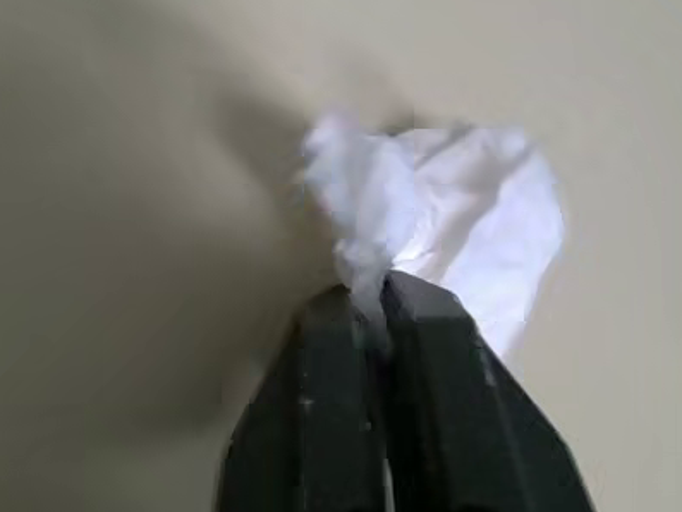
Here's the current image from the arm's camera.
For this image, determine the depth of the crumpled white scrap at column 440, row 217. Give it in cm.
It's roughly 11.5 cm from the lens.
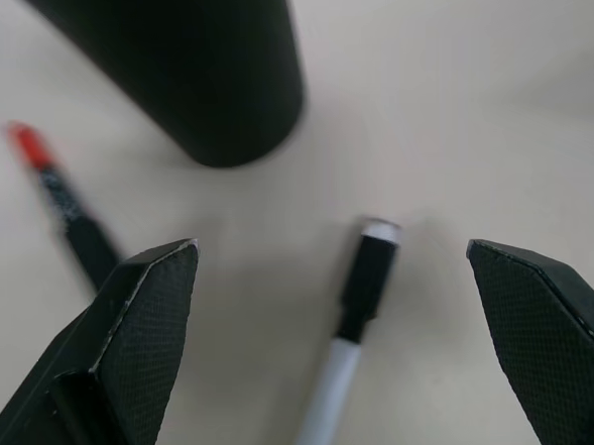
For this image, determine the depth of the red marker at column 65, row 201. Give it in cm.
It's roughly 17.0 cm from the lens.
